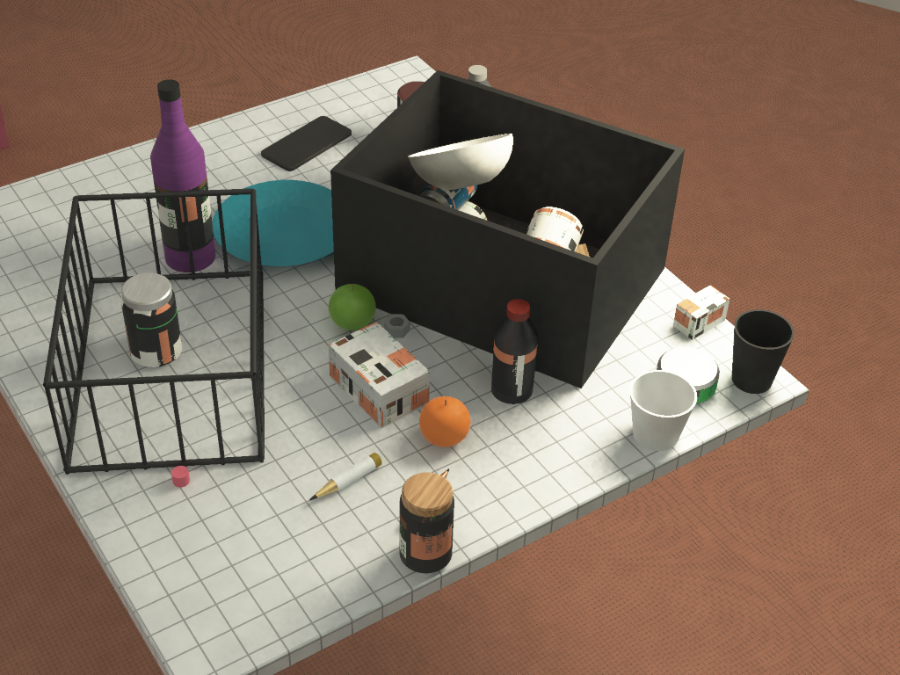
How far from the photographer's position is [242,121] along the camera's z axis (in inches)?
92.79

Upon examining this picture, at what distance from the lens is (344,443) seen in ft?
5.945

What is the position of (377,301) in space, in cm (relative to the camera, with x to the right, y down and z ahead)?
(-10.5, -5.2, 200.2)

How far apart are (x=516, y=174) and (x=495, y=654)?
1.001 metres

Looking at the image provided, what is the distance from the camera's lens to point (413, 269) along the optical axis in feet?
6.309

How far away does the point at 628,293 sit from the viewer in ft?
6.397

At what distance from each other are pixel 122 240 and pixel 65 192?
0.164 metres

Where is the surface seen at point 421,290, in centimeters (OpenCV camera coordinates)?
(-4.0, -6.6, 194.1)

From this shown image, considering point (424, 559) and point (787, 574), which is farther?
point (787, 574)

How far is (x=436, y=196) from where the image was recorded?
201.2 centimetres

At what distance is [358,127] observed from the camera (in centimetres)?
235.5

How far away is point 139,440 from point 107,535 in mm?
125

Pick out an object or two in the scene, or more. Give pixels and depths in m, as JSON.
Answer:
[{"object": "bottle", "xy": [181, 175], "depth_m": 1.941}, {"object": "jar", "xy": [151, 320], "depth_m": 1.843}]

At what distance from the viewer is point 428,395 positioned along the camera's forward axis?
1857 millimetres

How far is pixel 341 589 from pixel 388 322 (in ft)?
1.501

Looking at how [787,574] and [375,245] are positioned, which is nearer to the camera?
[375,245]

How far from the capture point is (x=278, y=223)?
2.146 meters

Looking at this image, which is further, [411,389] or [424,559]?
[411,389]
